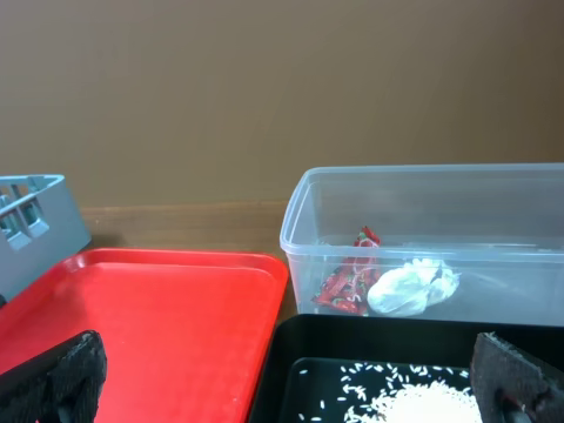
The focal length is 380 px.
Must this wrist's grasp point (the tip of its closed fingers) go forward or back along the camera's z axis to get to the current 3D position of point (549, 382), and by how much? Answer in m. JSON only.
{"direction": "back", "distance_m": 0.027}

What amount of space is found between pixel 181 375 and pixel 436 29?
0.511 m

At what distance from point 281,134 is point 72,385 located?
53.5 centimetres

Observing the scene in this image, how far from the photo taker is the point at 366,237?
1.490 ft

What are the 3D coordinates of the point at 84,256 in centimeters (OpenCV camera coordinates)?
(-25.6, 5.9, 49.6)

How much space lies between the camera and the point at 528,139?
21.52 inches

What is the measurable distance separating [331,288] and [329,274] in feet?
0.056

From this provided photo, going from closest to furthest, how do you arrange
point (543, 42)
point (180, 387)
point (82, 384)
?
point (82, 384)
point (180, 387)
point (543, 42)

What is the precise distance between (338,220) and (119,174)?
404 mm

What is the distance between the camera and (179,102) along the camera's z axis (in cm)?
58.9

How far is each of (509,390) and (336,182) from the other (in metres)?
0.371

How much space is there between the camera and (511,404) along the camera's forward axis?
0.079 m

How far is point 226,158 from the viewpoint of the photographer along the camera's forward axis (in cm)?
62.0

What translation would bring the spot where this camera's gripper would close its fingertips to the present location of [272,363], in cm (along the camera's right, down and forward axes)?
(-0.9, 8.1, 19.4)

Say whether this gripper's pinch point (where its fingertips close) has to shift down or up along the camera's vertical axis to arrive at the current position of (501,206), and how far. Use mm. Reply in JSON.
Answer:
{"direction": "up", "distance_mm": 41}

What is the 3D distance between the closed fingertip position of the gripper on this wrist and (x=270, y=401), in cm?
20.8

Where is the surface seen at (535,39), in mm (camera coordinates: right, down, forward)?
(333, -226, 489)

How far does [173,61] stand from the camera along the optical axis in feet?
1.847

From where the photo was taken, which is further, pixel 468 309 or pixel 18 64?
pixel 18 64

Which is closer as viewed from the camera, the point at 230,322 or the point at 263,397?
the point at 263,397

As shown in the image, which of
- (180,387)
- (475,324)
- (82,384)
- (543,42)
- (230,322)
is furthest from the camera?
(543,42)

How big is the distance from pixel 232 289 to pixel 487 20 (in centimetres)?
47.0

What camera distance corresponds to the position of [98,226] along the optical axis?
0.611 meters

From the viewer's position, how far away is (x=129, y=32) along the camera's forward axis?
0.552 meters

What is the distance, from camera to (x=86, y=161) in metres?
0.654

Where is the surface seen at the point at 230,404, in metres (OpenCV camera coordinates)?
(-0.039, 0.149, 0.293)
